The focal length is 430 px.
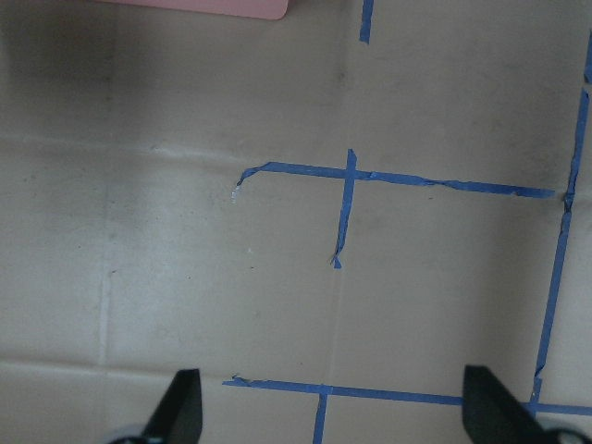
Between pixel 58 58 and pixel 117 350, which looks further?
pixel 117 350

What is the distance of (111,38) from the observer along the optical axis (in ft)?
1.426

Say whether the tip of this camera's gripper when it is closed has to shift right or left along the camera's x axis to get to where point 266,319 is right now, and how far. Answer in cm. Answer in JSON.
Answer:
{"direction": "left", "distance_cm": 4.6}

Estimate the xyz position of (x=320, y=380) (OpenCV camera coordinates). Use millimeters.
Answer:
(25, 177, 479)

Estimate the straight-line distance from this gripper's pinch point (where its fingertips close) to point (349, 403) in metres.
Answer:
0.358

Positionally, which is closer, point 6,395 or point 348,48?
point 348,48

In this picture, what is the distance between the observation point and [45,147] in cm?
44.6

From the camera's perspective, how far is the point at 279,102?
1.458 feet

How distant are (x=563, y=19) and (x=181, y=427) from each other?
0.514 m

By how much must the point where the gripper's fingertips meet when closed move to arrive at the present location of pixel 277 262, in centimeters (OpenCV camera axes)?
(-3.4, -1.4, 30.3)

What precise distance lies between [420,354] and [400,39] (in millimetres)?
338

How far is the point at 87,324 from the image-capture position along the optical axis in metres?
0.467

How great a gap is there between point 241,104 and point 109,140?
14.2 centimetres

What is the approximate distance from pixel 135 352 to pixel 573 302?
486 millimetres

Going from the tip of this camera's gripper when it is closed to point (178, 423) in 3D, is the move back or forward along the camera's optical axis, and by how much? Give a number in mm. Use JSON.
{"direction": "back", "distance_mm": 40}

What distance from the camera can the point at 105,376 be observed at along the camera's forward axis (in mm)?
475

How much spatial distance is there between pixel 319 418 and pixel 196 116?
0.358 meters

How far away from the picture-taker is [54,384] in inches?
18.68

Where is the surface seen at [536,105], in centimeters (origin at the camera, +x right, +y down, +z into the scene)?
(24.9, -12.1, 44.8)

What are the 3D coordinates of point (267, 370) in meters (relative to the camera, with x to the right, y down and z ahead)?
(-0.033, 0.165, 0.477)

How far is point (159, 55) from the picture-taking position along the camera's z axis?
43.7 cm

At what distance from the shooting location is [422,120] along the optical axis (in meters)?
0.449

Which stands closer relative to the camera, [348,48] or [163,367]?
[348,48]

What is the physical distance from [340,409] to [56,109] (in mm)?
443

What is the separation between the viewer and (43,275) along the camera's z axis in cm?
46.1
